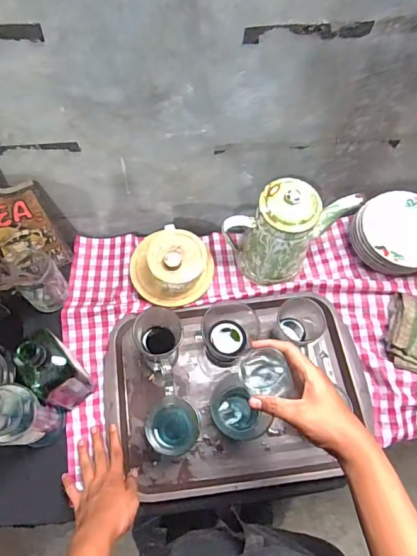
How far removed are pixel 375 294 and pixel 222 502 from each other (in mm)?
447

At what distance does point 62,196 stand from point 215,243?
312 millimetres

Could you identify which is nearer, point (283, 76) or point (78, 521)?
point (283, 76)

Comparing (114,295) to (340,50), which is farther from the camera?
(114,295)

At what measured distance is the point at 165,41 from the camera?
0.460m

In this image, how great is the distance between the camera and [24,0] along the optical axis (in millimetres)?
396

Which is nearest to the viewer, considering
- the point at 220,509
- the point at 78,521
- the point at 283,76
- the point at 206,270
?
the point at 283,76

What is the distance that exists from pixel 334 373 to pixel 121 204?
1.601 ft

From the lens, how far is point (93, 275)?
0.803 meters

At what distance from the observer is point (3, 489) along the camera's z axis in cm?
63.9

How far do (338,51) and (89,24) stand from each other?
11.59 inches

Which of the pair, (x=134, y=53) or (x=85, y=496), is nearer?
(x=134, y=53)

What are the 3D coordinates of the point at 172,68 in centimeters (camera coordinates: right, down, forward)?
(-4.5, -25.9, 49.7)

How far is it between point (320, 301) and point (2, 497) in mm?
632

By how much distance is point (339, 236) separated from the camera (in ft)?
2.730

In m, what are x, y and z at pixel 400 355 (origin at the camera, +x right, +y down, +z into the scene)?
(0.317, 0.128, 0.710)

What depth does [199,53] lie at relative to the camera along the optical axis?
0.480 meters

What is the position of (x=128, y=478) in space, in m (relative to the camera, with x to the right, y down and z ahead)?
(-0.125, 0.311, 0.638)

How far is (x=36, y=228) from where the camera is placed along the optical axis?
0.711 m

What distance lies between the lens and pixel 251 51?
1.593 ft

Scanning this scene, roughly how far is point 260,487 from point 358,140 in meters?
0.573

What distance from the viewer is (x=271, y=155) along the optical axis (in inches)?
26.42

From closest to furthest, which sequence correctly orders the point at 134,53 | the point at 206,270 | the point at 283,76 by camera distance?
the point at 134,53 → the point at 283,76 → the point at 206,270
